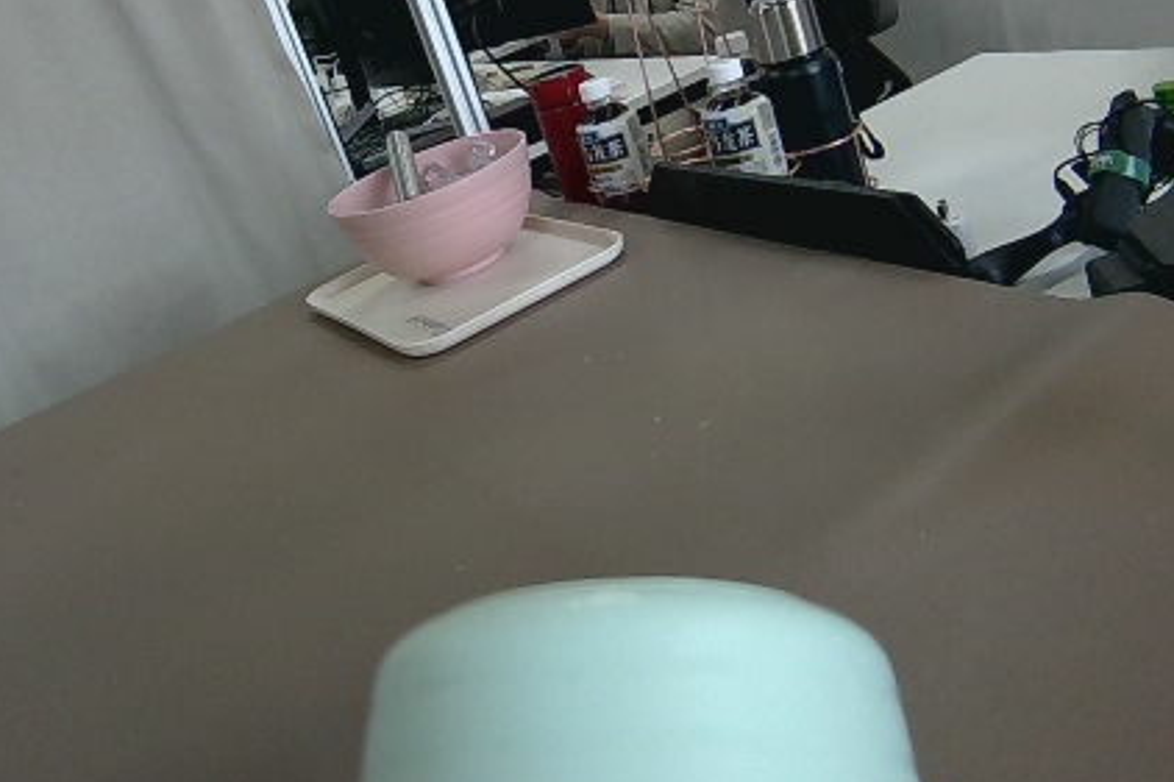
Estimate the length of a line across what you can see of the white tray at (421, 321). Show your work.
Real size ≈ 25.2 cm
Edges: (346, 325), (620, 243)
Apparent size = √((620 − 346)² + (325 − 243)²) = 286 px
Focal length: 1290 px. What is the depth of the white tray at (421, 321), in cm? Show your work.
Depth = focal length × real size / apparent size = 1290 × 25.2 / 286 = 113.7 cm
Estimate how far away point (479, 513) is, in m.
0.740
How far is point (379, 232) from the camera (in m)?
1.136
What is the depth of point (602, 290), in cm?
102.2
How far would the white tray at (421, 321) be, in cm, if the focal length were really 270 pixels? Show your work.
Depth = focal length × real size / apparent size = 270 × 25.2 / 286 = 23.8 cm
